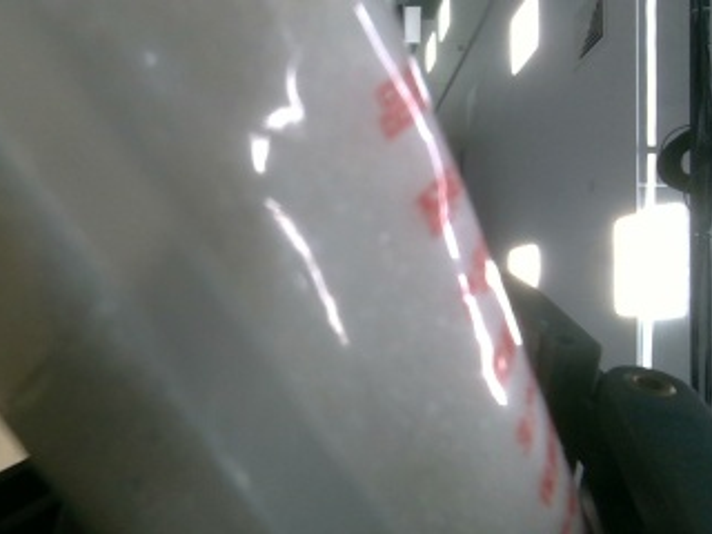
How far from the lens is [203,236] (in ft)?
0.161

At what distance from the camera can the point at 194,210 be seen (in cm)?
4.9

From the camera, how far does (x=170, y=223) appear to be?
0.048 m

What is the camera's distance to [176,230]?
4.8 cm

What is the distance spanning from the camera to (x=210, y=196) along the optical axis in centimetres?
4.9

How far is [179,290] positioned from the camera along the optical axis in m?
0.049

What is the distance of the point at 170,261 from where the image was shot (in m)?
0.048

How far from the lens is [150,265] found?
0.157ft

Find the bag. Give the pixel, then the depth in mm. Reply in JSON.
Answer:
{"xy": [236, 277], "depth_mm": 50}
